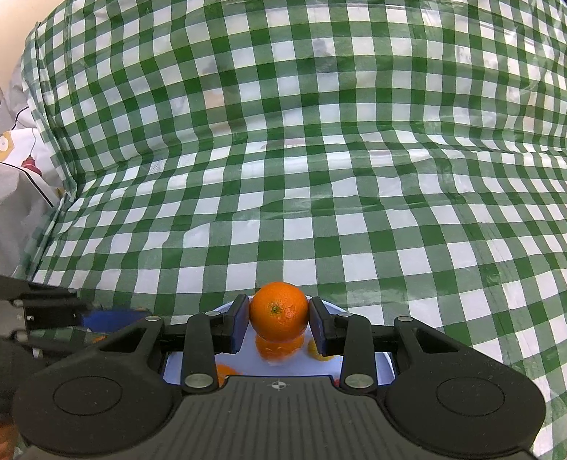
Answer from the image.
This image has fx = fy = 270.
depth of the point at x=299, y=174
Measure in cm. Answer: 36.7 cm
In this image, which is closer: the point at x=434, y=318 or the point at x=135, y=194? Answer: The point at x=434, y=318
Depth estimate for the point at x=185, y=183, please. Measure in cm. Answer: 39.4 cm
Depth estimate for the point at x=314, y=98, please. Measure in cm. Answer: 39.4 cm
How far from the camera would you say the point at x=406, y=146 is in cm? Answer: 37.3 cm
